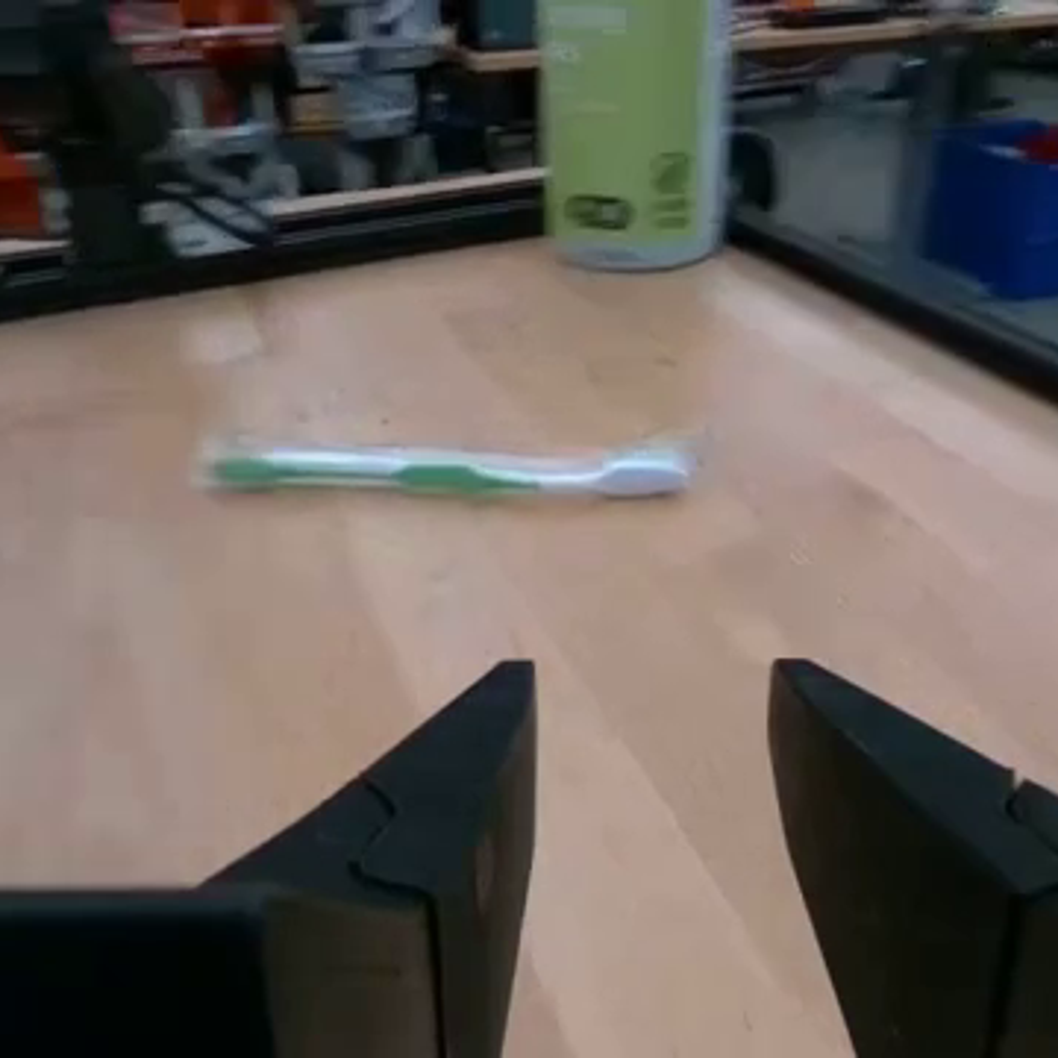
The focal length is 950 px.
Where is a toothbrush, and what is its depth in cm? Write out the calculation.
Location: (636, 471)
Opposite edges: (204, 467), (691, 471)
Span in the image = √((691 - 204)² + (471 - 467)²) = 487 px
Real span ≈ 19.6 cm
Distance from the camera = focal length · real span / span in the image = 950 · 19.6 / 487 = 38.2 cm
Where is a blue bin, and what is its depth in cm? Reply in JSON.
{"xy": [1035, 230], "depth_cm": 252.1}
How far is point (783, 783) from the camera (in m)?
0.100
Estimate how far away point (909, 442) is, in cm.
38.6
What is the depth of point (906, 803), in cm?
7.2
